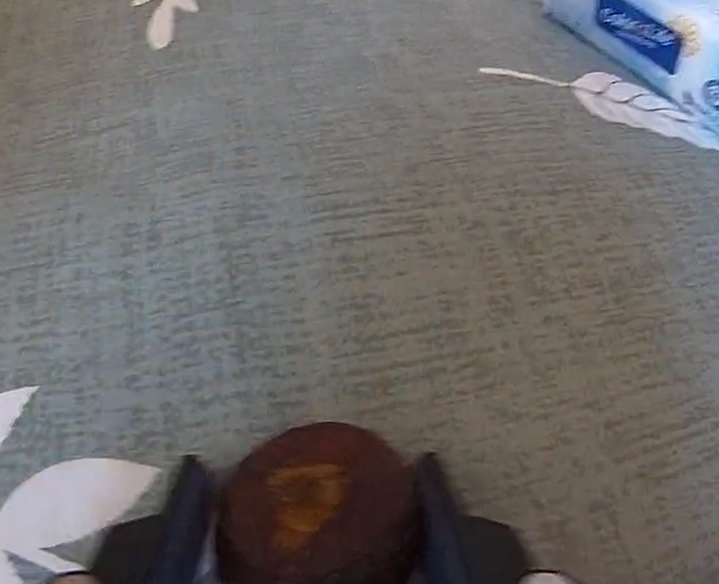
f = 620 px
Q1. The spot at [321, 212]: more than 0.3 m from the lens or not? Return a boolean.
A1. False

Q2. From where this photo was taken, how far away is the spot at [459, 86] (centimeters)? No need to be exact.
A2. ~22 cm.

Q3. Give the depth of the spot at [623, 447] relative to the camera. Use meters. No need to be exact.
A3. ~0.13 m.

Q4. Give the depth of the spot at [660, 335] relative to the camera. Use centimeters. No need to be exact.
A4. ~16 cm.

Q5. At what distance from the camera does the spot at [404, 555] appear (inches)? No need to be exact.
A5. ~4 in.

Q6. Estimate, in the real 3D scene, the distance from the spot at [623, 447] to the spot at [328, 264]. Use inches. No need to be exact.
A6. ~3 in.

